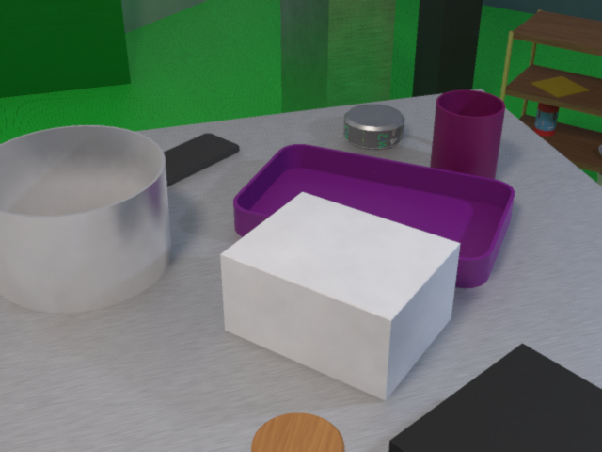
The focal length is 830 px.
Prompt: Would you mind estimating how wide the can seen at (373, 126) is, in centimetres? Tell me briefly.
Response: Measured across, the can seen at (373, 126) comes to 8.3 cm.

Prompt: Who's farther from the camera here, the phone seen at (197, 156) or the box seen at (340, 291)? Use a full sentence.
Response: Out of the phone seen at (197, 156) and the box seen at (340, 291), the one further from the camera is the phone.

Prompt: How far are the can seen at (373, 126) and the phone seen at (197, 156) from each other, in centimetres? Use a full sentence.
Response: The distance from the can seen at (373, 126) to the phone seen at (197, 156) is 24.2 cm.

Prompt: Estimate the camera's range to the can seen at (373, 126). Give it in centimetres. Use a full sentence.
Response: Looking through the camera, the can seen at (373, 126) is about 112.5 cm away.

Prompt: narrower than 5 cm, the mug seen at (466, 134)? Answer yes or no.
Response: no

